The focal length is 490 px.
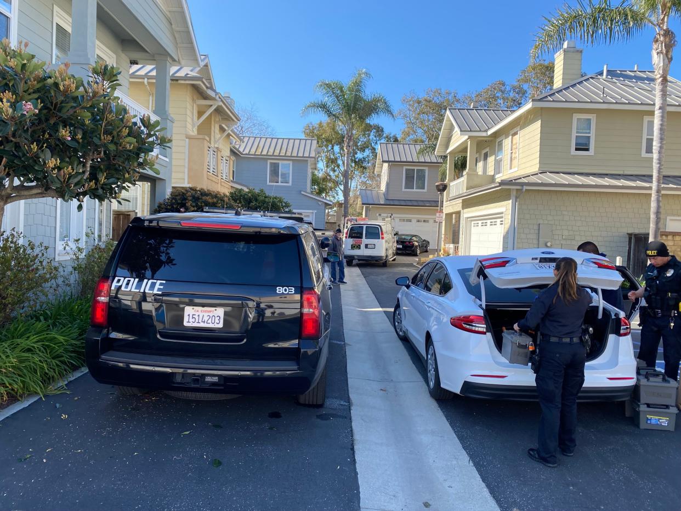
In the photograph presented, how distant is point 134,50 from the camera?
1189 cm

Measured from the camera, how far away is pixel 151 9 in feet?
35.0

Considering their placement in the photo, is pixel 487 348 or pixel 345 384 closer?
pixel 487 348

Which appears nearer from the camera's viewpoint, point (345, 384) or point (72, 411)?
point (72, 411)

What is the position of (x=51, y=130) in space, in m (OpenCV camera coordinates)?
(-2.79, -1.21, 4.72)

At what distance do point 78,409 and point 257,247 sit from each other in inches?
93.4

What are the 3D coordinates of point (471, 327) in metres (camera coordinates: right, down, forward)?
(1.22, 0.67, 4.55)

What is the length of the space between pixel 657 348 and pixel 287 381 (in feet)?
14.3

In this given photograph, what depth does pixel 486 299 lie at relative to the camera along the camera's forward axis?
515cm

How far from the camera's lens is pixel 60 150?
195 inches

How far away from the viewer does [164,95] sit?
39.4 feet

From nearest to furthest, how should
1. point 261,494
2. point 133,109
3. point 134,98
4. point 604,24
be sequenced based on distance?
1. point 261,494
2. point 133,109
3. point 604,24
4. point 134,98

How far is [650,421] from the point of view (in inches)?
182

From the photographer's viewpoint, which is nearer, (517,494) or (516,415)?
(517,494)

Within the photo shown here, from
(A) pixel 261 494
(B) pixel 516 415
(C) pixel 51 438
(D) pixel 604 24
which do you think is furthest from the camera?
(D) pixel 604 24

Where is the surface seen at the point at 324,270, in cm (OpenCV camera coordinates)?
(-20, 18, 600)

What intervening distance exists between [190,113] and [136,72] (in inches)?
98.7

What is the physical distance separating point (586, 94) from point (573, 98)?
83cm

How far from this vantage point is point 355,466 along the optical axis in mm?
3807

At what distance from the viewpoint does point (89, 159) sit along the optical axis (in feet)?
16.6

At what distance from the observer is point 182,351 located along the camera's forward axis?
12.7 feet

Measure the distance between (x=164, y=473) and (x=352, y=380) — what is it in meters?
2.74

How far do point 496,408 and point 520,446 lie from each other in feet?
2.92
